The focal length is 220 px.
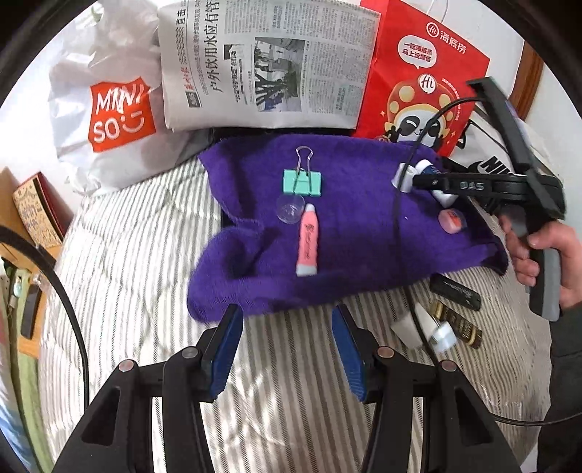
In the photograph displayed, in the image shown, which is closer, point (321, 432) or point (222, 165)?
point (321, 432)

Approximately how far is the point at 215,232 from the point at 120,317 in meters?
0.126

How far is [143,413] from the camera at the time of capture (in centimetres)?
5.0

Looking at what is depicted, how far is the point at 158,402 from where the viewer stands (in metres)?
0.120

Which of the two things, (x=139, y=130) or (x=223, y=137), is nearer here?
(x=139, y=130)

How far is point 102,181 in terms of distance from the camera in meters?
0.212

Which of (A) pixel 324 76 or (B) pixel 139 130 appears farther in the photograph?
(A) pixel 324 76

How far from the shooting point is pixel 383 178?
0.283m

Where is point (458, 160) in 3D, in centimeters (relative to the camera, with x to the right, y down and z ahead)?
(34.6, -18.4, 32.4)

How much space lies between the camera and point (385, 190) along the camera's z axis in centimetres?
26.6

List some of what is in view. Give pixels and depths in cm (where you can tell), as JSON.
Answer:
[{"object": "white Miniso bag", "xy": [109, 109]}, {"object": "green binder clip", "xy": [302, 184], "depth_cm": 23.8}, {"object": "purple towel", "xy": [364, 237], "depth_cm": 21.7}, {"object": "newspaper", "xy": [262, 62], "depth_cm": 19.0}, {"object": "pink tube", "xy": [308, 240], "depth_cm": 19.3}, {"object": "clear cap", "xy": [289, 209]}]

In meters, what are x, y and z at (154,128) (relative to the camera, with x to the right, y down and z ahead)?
(-0.145, -0.134, 0.185)

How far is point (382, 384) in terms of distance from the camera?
6.2cm

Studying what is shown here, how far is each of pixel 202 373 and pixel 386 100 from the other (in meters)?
0.363

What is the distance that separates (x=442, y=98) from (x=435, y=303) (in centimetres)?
31.8

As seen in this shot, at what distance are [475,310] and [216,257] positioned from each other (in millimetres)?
268

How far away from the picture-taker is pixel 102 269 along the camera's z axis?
0.177m

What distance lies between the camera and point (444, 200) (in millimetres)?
249
